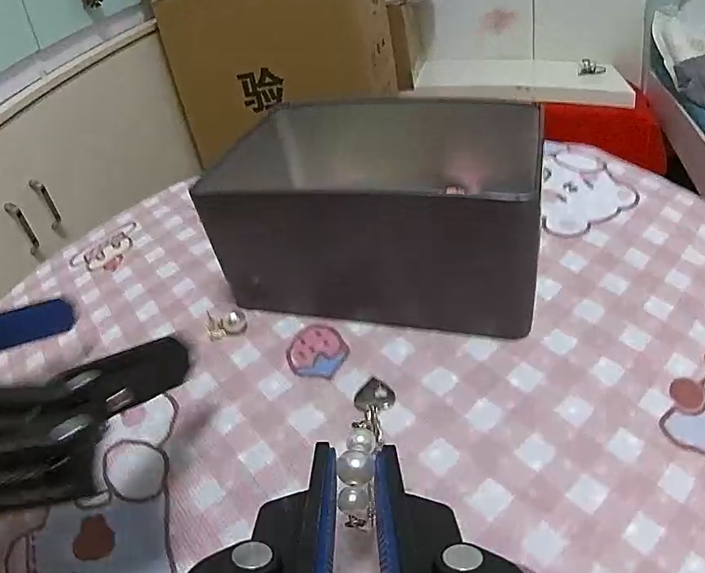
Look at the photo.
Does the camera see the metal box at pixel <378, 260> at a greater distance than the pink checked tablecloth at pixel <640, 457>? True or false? True.
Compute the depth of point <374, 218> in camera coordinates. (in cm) Approximately 18.4 cm.
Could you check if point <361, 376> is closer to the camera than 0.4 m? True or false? True.
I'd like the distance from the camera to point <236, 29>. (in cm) 93.6 cm or so.
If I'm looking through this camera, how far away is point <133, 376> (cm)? 14.2 cm from the camera.
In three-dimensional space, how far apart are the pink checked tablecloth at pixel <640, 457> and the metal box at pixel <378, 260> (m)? Around 0.123 m, point to point.
